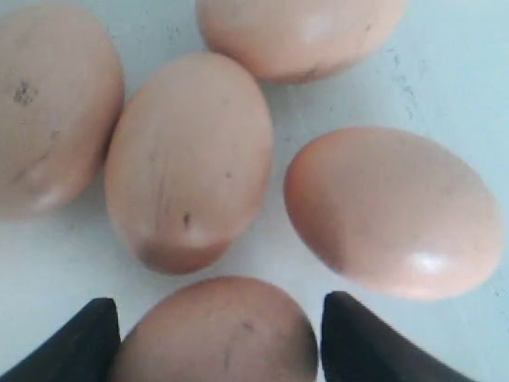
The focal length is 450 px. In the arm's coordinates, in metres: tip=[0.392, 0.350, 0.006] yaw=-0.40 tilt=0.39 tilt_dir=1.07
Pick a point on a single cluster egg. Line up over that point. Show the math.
Single cluster egg: at (215, 368)
Where the gripper would land: (220, 329)
Error right in the image ≈ -0.003 m
Error up in the image ≈ -0.001 m
Image right, in the arm's axes = (cos(yaw), sin(yaw)) = (cos(-0.40), sin(-0.40)) = (0.921, -0.389)
Image up, in the arm's axes = (-sin(yaw), cos(yaw)) = (0.389, 0.921)
Move = error right * image right + error up * image up = -0.003 * (0.921, -0.389) + (-0.001) * (0.389, 0.921) = (-0.003, 0.000) m
Goal = tip + move = (0.392, 0.350) + (-0.003, 0.000) = (0.389, 0.350) m
Length of the move = sqrt((-0.003)^2 + 0.000^2) = 0.003 m
Lined up already (within 0.02 m)? 0.003 < 0.02, so yes
